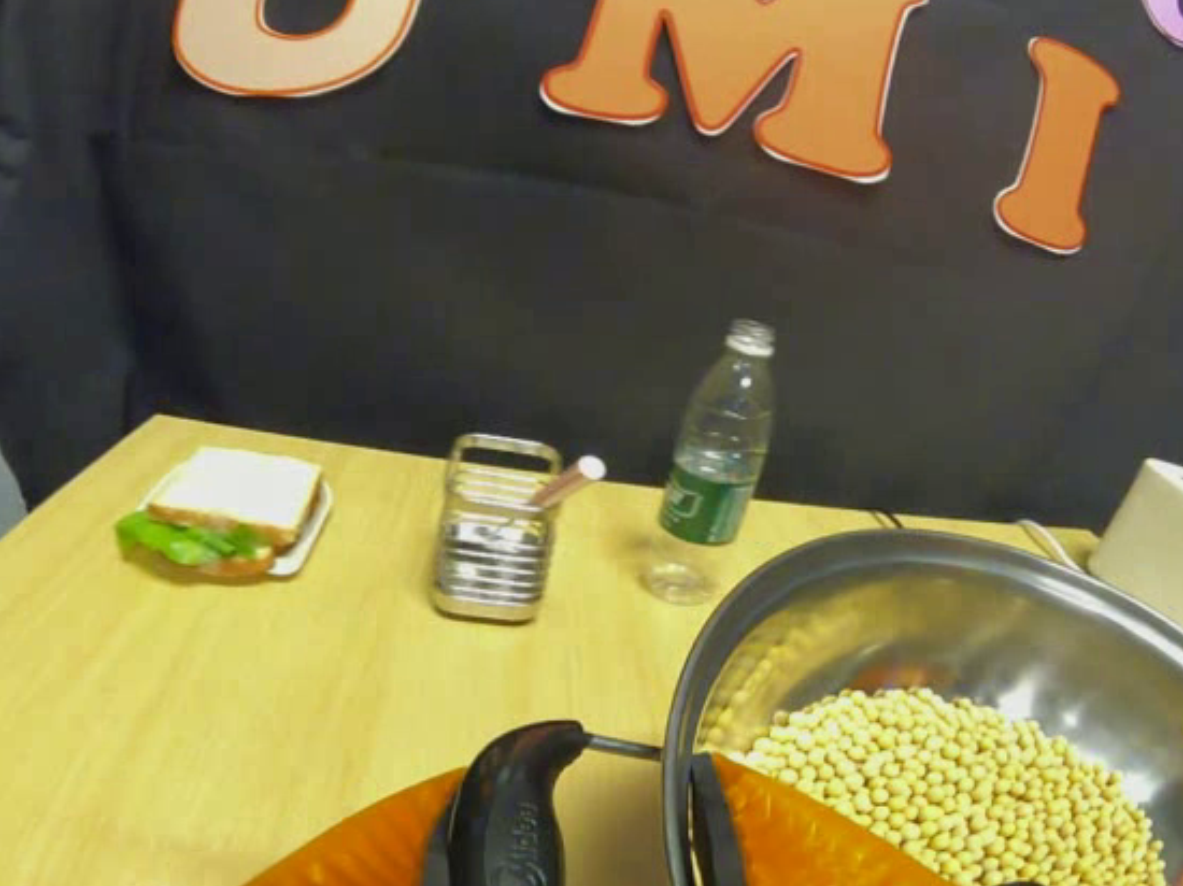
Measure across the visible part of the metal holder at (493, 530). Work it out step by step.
Actual size ≈ 7.2 cm
Edge pixels: (442, 521), (551, 535)
Size in pixels = sqrt((551 - 442)^2 + (535 - 521)^2) = 110 px
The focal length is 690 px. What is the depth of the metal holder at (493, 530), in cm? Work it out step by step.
Distance from the camera = focal length * actual size / size in pixels = 690 * 7.2 / 110 = 45.2 cm
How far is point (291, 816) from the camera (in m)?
0.26
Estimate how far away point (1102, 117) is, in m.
0.56
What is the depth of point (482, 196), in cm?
63.2
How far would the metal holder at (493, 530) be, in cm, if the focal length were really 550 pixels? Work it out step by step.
Distance from the camera = focal length * actual size / size in pixels = 550 * 7.2 / 110 = 36.0 cm
